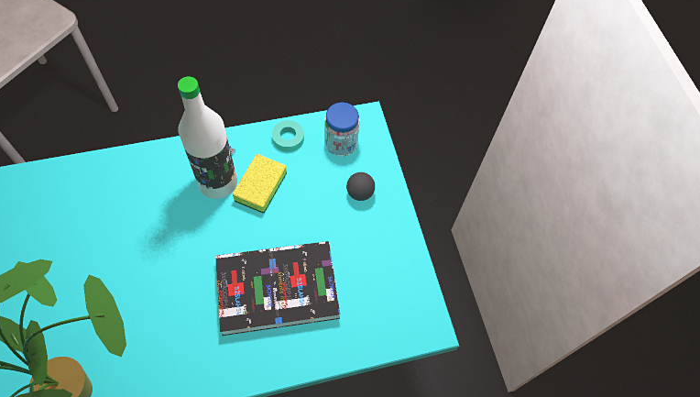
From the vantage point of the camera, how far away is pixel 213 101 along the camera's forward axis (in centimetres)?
230.2

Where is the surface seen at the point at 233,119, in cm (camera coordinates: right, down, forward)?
(-44.0, -29.7, 226.7)

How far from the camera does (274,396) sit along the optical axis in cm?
180.6

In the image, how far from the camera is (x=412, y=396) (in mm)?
1822

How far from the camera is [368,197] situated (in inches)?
45.25

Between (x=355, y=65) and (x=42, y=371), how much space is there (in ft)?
6.044

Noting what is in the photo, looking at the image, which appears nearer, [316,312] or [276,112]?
[316,312]

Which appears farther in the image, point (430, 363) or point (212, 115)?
point (430, 363)

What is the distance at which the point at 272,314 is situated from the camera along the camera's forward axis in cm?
103.6

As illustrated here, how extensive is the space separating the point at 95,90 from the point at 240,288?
1576 millimetres

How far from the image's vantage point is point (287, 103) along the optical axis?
7.589ft

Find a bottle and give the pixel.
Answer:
[205,143]

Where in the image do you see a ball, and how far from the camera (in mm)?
[360,186], 1131 mm

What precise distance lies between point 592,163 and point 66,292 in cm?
99.3

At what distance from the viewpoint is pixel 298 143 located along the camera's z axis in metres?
1.209

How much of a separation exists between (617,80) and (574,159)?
0.724ft

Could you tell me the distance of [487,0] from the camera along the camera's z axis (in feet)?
8.585

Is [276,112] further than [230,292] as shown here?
Yes

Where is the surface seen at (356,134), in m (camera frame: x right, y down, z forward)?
(0.013, -0.125, 1.174)

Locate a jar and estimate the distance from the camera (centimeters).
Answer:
(342, 128), 113.5 centimeters
